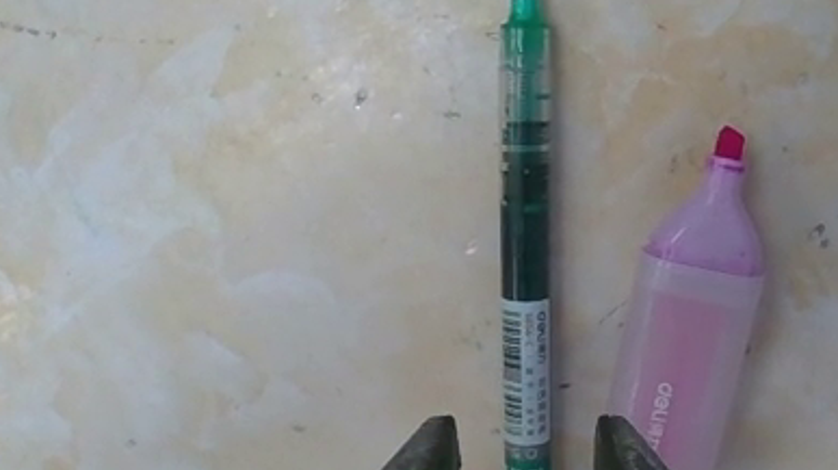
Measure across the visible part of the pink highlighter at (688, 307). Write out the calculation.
True size ≈ 2.3 cm
Endpoints: (632, 294), (752, 323)
Apparent size = √((752 − 632)² + (323 − 294)²) = 123 px
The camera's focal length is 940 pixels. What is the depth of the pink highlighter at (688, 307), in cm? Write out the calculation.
Distance = focal length × true size / apparent size = 940 × 2.3 / 123 = 17.6 cm
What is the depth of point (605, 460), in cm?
13.1
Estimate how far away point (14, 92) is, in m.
0.19
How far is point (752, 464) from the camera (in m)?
0.19
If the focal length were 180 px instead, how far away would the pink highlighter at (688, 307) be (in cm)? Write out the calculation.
Distance = focal length × true size / apparent size = 180 × 2.3 / 123 = 3.4 cm
